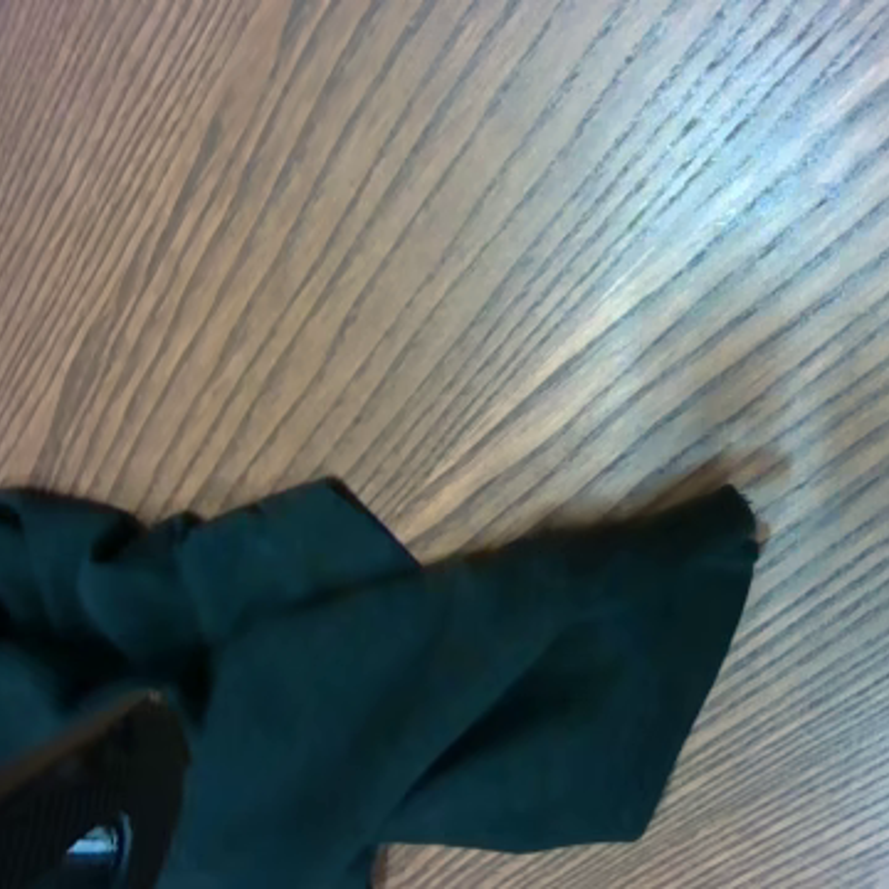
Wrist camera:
Q: Is the pointing axis of your fingers within 2 inches of the dark fabric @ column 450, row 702?
A: no
Q: Along the approach direction, how far is the dark fabric past the fingertips (inches)? Answer in a sentence.
A: Only counting the approach direction, the dark fabric is forward of the fingertip plane by 4.1 inches.
